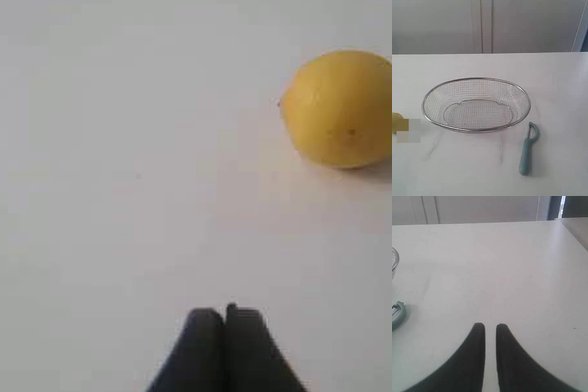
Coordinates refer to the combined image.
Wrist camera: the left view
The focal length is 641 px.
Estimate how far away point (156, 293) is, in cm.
27.0
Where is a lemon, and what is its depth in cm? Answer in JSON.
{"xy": [348, 108], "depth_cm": 28.1}
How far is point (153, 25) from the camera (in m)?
0.428
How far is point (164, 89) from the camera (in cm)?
37.6
